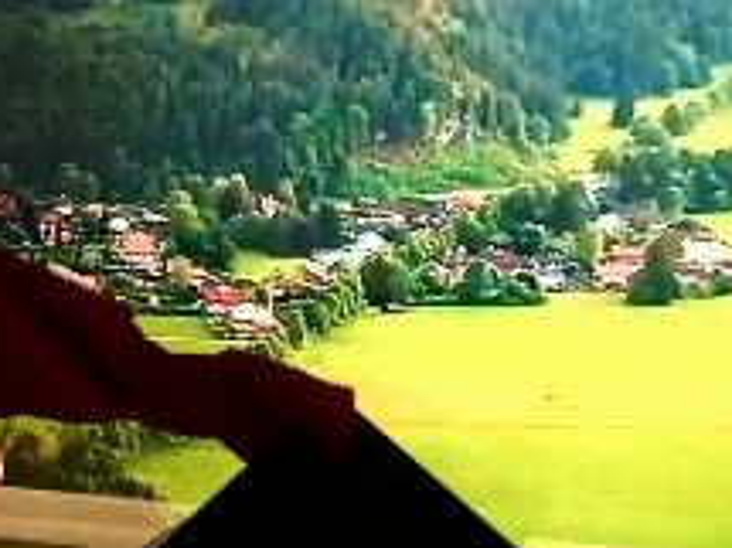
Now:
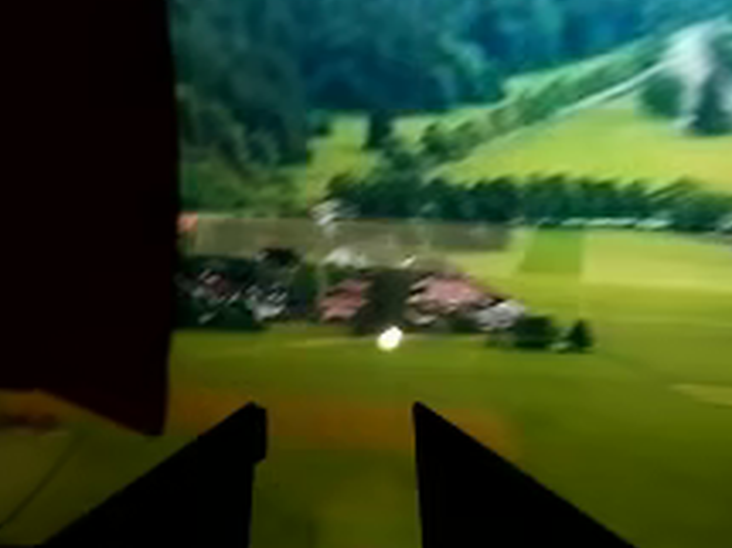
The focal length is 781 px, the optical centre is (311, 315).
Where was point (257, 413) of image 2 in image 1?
on the gripper
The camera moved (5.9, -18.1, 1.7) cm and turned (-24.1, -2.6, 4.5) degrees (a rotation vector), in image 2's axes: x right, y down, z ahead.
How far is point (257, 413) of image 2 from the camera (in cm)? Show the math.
Match in image 1: it moves with the camera, so can't triangulate
Estimated depth ≈ 15.7 cm
